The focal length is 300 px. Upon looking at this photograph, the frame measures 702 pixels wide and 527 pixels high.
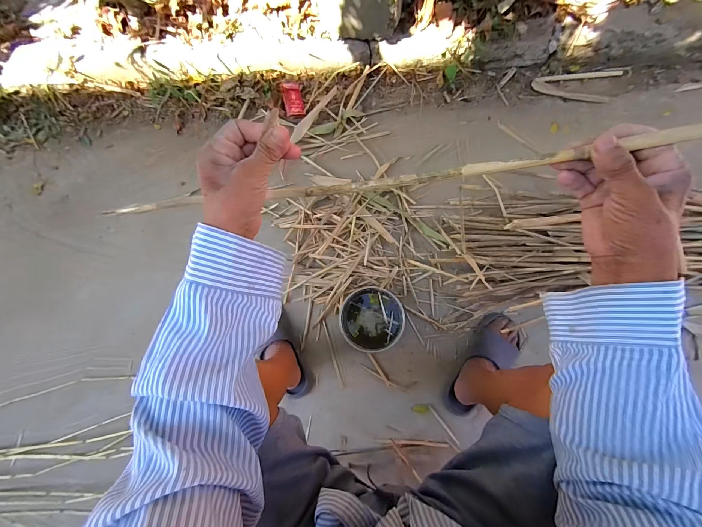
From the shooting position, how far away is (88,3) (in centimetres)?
108.7

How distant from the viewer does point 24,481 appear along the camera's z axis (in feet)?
2.621

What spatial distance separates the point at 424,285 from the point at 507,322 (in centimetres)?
23.0

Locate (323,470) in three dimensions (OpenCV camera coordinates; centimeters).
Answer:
(-4.1, 30.1, 43.1)

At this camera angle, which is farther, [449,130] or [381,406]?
[449,130]

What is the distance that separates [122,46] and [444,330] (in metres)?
1.288

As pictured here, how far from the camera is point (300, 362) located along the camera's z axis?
804 mm

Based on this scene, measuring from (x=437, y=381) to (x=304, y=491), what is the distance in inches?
19.15

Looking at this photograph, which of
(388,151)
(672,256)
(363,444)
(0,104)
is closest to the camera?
(672,256)

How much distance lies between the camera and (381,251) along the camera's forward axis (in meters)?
0.846

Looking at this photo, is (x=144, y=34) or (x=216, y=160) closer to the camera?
(x=216, y=160)

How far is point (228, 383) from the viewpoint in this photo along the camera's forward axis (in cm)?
30.2

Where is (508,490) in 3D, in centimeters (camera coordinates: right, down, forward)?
(18.9, 27.3, 35.6)

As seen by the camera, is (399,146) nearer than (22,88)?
Yes

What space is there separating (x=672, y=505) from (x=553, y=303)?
0.179 meters

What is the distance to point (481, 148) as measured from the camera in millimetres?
857

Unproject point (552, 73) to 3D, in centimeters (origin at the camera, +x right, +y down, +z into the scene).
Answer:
(61.2, -57.6, 89.8)

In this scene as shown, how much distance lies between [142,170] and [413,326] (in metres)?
0.982

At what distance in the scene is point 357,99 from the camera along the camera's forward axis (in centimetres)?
92.7

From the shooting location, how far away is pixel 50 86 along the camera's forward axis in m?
0.970

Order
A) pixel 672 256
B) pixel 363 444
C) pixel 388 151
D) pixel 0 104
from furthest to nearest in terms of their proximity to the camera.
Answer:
pixel 0 104 → pixel 388 151 → pixel 363 444 → pixel 672 256

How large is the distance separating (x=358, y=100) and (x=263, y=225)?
0.492m

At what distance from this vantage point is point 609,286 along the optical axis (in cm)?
28.9
